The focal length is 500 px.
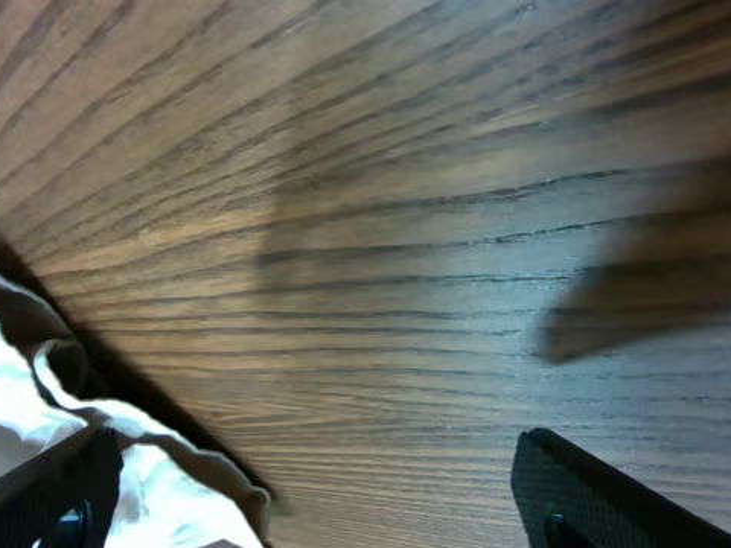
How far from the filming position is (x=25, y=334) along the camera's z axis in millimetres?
175

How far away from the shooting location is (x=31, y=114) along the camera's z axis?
0.119m

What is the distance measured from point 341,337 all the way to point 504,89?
2.82 inches

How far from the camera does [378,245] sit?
10.5 centimetres

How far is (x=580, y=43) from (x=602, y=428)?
0.081 meters

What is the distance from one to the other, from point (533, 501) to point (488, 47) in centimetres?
7.7

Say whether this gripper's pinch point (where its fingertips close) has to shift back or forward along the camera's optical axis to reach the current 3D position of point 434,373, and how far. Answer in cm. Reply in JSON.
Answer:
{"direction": "forward", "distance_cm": 2.8}

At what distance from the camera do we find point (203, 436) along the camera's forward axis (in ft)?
0.640

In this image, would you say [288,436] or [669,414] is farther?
[288,436]

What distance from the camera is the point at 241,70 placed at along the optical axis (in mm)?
91

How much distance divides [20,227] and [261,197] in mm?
101

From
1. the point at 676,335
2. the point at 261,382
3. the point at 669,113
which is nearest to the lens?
the point at 669,113

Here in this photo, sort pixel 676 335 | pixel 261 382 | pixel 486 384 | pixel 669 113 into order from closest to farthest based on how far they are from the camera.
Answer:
pixel 669 113 < pixel 676 335 < pixel 486 384 < pixel 261 382

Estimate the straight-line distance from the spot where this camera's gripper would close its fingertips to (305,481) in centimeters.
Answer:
10.0

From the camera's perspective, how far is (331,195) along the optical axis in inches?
4.00

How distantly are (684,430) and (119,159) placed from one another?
13.9 cm

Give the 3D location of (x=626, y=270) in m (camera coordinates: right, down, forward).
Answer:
(0.044, -0.001, 0.089)

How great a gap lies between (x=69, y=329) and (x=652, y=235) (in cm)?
19.3

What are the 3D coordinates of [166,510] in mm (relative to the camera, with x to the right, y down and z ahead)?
(-83, 99, 198)

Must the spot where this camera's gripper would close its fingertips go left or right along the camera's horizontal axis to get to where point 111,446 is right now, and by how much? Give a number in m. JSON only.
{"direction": "left", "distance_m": 0.038}

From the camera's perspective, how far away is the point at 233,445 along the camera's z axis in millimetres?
189

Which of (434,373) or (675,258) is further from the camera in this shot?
(434,373)

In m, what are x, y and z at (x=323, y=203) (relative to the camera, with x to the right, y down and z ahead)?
(-0.009, -0.015, 0.103)

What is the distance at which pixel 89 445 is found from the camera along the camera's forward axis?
7.9cm

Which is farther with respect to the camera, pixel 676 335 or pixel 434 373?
pixel 434 373

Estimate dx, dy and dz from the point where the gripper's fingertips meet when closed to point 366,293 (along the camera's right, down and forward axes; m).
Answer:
(0.010, -0.030, 0.020)

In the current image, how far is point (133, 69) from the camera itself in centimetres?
9.9
